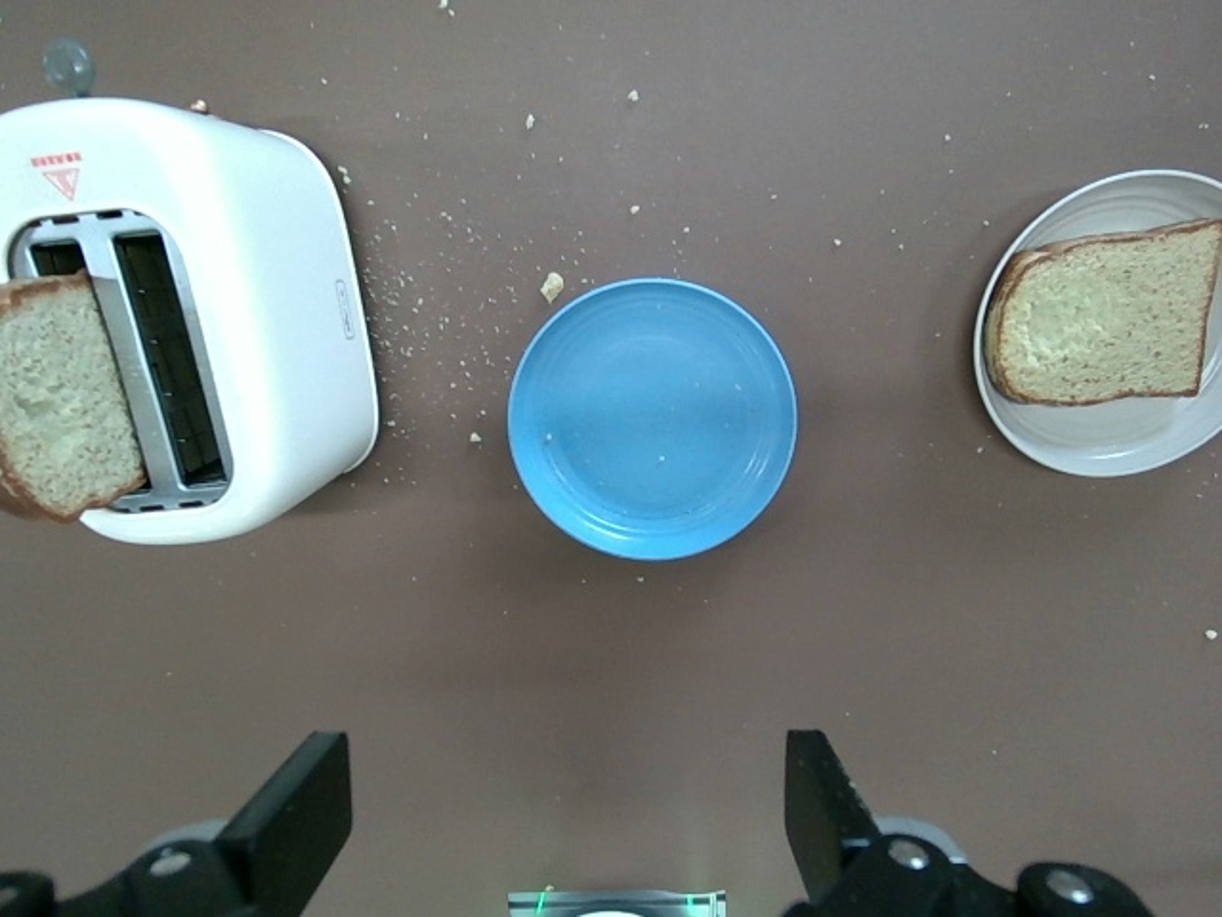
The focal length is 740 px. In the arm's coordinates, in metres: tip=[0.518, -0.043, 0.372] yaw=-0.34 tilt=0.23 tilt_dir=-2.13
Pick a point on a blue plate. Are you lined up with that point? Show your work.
Blue plate: at (653, 417)
Going straight down, the gripper lands at: (628, 390)
Offset right in the image: about 0.018 m
Offset up in the image: about -0.020 m
Image right, in the arm's axes = (cos(yaw), sin(yaw)) = (cos(-0.34), sin(-0.34)) = (0.943, -0.333)
Image up, in the arm's axes = (-sin(yaw), cos(yaw)) = (0.333, 0.943)
Move = offset right * image right + offset up * image up = 0.018 * (0.943, -0.333) + (-0.020) * (0.333, 0.943) = (0.010, -0.025) m
New position = tip + move = (0.518, -0.043) + (0.010, -0.025) = (0.528, -0.068) m
Distance to move = sqrt(0.010^2 + (-0.025)^2) = 0.027 m
Lined up (within 0.02 m)? 0.027 >= 0.02, so no
